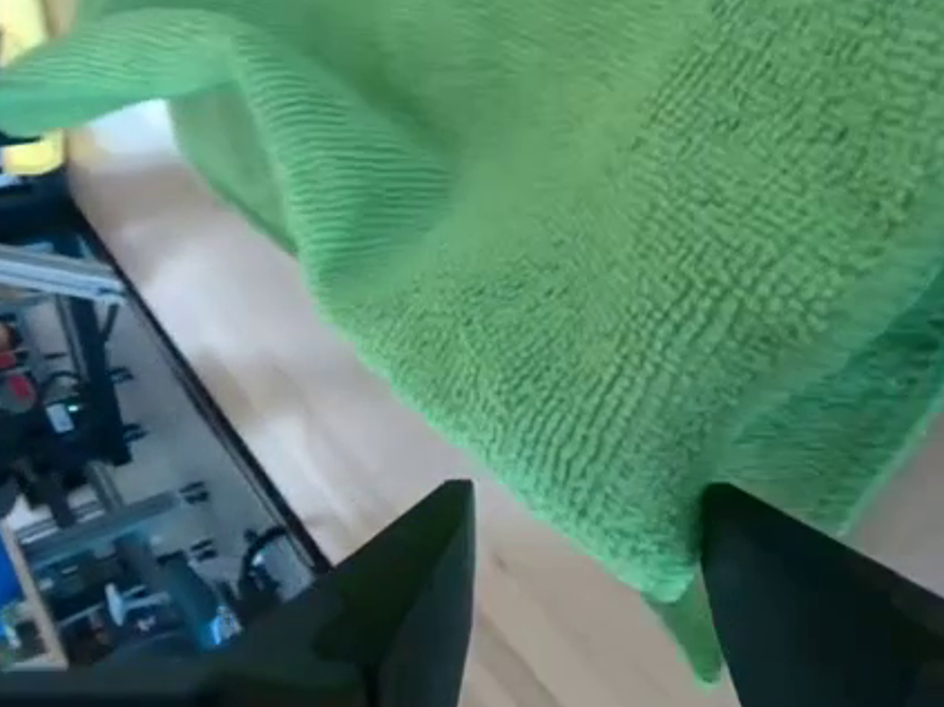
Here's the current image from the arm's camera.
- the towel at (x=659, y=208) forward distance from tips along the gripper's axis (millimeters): 18
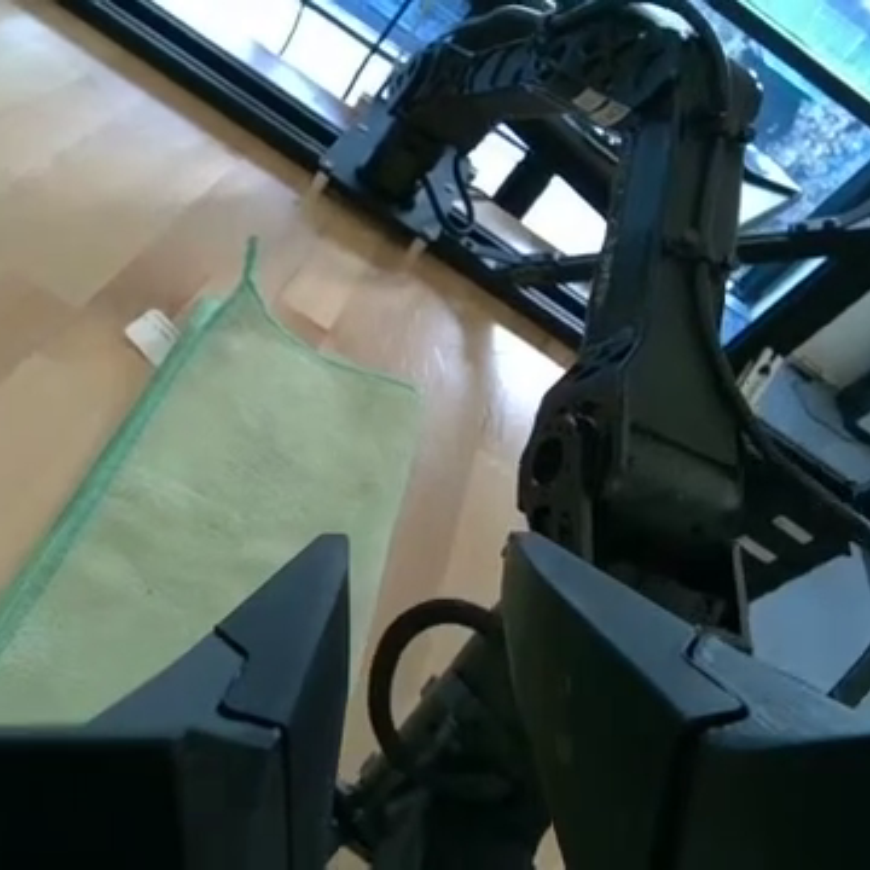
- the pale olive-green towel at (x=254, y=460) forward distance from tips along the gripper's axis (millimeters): 353
